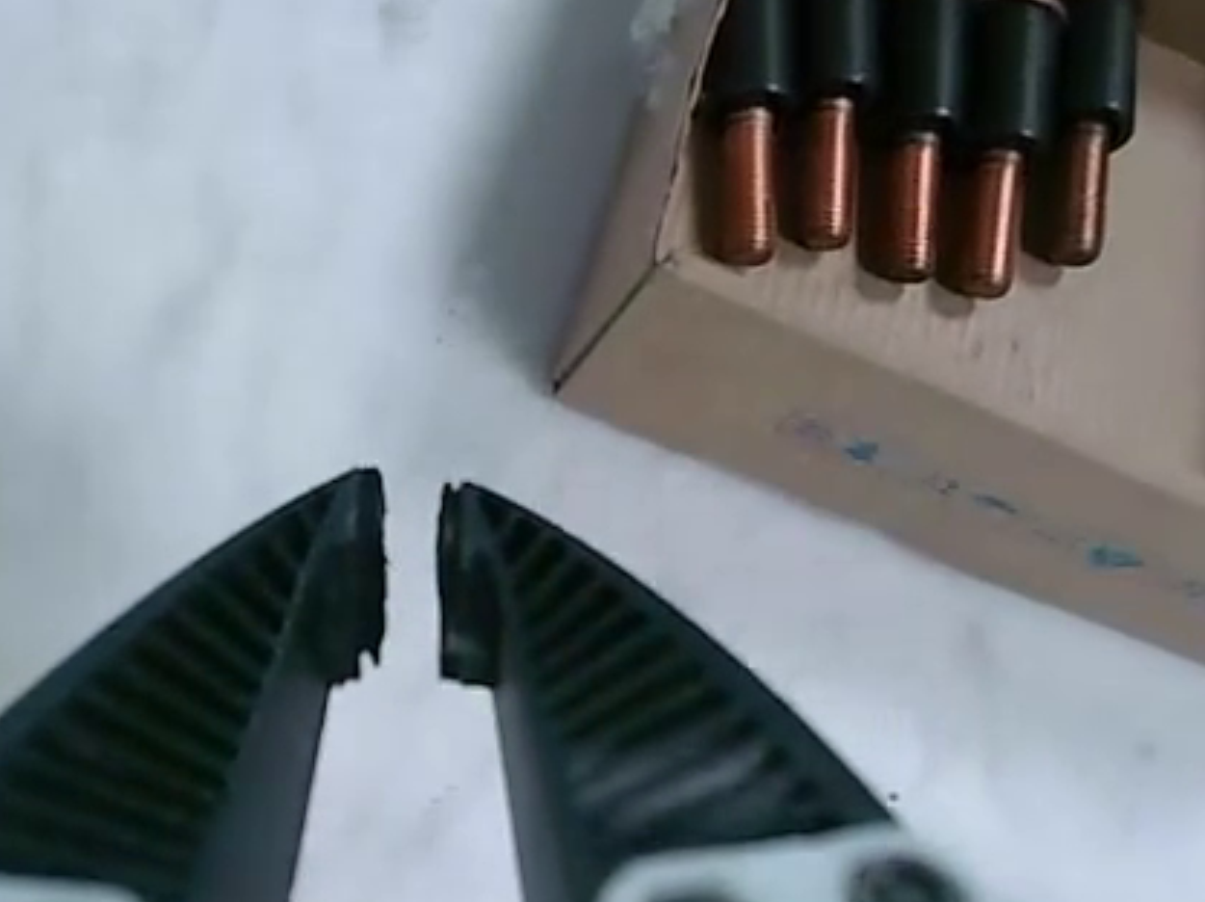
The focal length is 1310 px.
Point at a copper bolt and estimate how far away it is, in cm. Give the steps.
Position in the image: (749, 125)
Edges: (748, 108), (748, 267)
Span in pixels = 267 - 108 = 159 px
Real span ≈ 3.2 cm
Depth = focal length × real span / span in pixels = 1310 × 3.2 / 159 = 26.4 cm
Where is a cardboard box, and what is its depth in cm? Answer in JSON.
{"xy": [1186, 435], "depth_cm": 25.2}
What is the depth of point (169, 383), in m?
0.215
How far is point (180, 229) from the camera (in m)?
0.227
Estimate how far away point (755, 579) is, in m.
0.222
